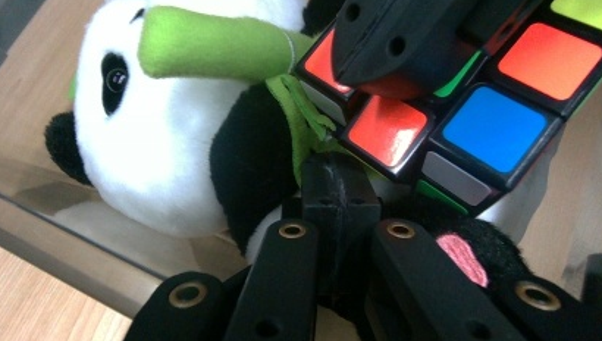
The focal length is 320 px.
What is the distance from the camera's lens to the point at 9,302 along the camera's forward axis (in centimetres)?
20.2

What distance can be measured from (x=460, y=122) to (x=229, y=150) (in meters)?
0.070

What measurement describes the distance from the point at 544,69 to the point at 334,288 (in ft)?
0.206

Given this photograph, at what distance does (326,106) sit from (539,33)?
0.046 m

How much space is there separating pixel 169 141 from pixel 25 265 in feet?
0.589

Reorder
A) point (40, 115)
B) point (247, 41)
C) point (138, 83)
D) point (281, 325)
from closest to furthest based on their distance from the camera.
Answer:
point (281, 325) < point (247, 41) < point (138, 83) < point (40, 115)

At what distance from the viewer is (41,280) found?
0.205 meters

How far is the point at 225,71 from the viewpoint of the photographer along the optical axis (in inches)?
3.49

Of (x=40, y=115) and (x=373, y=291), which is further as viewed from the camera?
(x=40, y=115)

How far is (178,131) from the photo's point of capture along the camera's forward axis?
115mm

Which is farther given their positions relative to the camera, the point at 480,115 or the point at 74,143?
the point at 74,143

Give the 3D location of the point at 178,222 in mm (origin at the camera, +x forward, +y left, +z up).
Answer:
(128, 49, -21)

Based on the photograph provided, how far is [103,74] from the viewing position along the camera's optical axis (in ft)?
0.432

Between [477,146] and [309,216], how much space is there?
0.037m

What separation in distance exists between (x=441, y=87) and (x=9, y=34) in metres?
0.174

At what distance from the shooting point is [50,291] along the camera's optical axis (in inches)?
7.94

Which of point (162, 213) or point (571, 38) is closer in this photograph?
point (571, 38)

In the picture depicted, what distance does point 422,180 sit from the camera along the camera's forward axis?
79mm

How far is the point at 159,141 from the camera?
0.384 ft

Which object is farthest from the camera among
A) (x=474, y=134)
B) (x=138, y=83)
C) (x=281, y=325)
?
(x=138, y=83)

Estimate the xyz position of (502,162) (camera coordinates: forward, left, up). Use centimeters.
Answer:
(6.0, -3.8, 0.2)

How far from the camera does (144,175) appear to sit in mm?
120

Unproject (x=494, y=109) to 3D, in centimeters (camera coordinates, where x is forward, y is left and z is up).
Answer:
(6.4, -3.9, 1.2)
